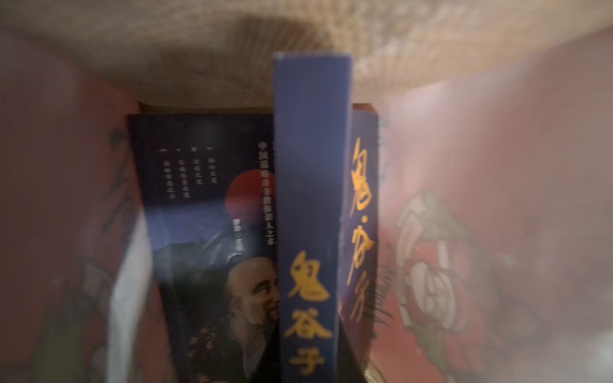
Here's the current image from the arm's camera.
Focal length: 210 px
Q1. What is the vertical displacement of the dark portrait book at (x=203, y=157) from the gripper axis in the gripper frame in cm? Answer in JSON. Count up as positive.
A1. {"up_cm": 5.3}

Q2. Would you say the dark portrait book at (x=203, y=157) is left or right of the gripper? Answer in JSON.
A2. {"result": "left"}

